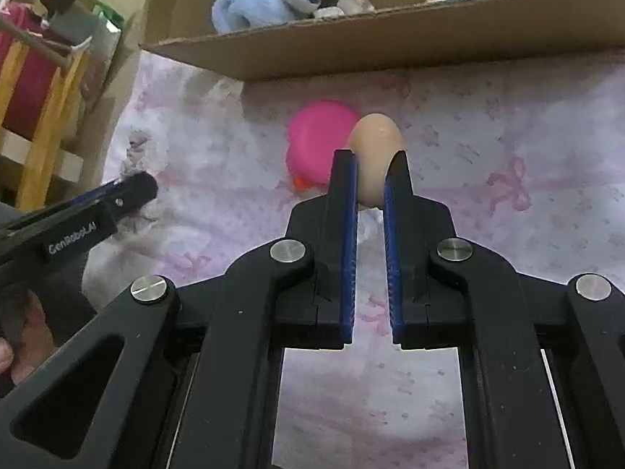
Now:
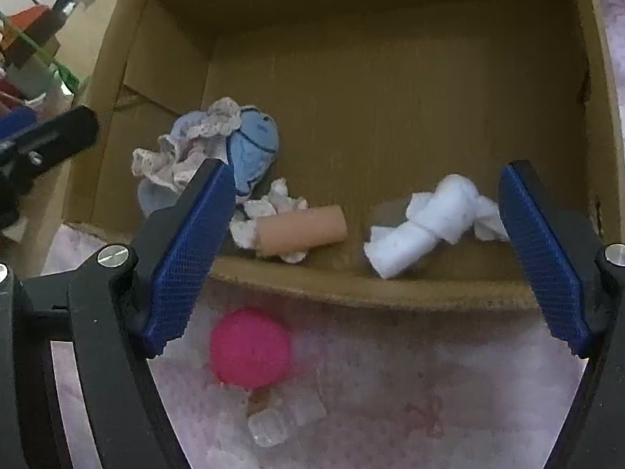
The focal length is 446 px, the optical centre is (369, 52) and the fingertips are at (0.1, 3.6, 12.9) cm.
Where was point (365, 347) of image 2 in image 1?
[443, 123]
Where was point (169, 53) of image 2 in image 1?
out of view
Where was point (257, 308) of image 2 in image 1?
[333, 100]
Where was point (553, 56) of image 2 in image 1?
out of view
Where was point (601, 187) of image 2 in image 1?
out of view
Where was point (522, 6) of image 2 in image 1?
out of view
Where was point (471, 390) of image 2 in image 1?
[552, 146]
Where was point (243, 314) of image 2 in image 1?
[318, 105]
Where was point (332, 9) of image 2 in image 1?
out of view
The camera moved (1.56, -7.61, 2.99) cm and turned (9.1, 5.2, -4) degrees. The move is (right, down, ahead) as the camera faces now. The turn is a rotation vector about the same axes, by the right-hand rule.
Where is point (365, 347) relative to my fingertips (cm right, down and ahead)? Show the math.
Same point in image 1: (443, 123)
Lens distortion: too large to triangulate
Estimated depth: about 19.0 cm
Right of the camera: about -0.2 cm
Down from the camera: about 15.0 cm
From the fingertips = (right, down, depth) - fingertips = (-0.2, 15.0, 19.0) - (0.1, 3.6, 12.9) = (-0.3, 11.4, 6.1) cm
Between the fingers? no
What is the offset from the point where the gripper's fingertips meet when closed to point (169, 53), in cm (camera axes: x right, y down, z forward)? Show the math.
Same point in image 1: out of view, so can't triangulate
Estimated depth: about 30.7 cm
Right of the camera: about -14.9 cm
Down from the camera: about 0.1 cm
From the fingertips = (right, down, depth) - fingertips = (-14.9, 0.1, 30.7) - (0.1, 3.6, 12.9) = (-15.0, -3.5, 17.8) cm
Between the fingers? no
